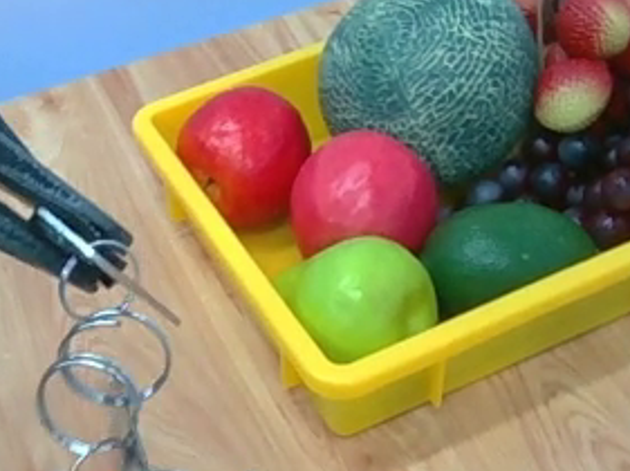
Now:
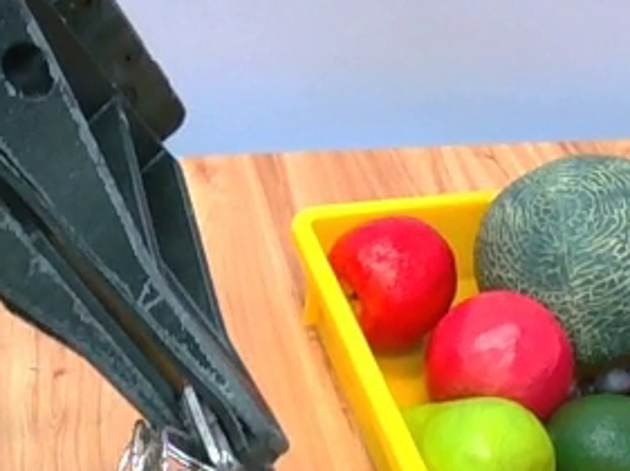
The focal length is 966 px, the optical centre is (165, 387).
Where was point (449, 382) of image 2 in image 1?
[314, 236]
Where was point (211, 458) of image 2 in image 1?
moved
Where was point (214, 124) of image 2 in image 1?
[54, 54]
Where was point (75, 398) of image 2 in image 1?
out of view
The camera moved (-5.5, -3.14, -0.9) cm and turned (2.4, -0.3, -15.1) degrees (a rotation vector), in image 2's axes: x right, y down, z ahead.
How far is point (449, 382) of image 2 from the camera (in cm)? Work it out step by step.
Same point in image 1: (314, 236)
Lens distortion: small
Corrected for the turn = (314, 236) rotated by (-2.4, 0.3, 15.1) degrees = (347, 321)
Shift in x = 347 - 449 = -102 px
Pixels from centre = 347 - 165 = 182 px
Depth = (focal length * move right - pixels from centre * move ahead) / shift = (966 * (-5.5) - 182 * (-0.9)) / (-102) = (-5313 - (-163.8)) / (-102) = -5149.2 / (-102) = 50.5 cm
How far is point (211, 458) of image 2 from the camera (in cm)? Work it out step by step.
Same point in image 1: it moved, so can't triangulate
Estimated depth ≈ 17.5 cm
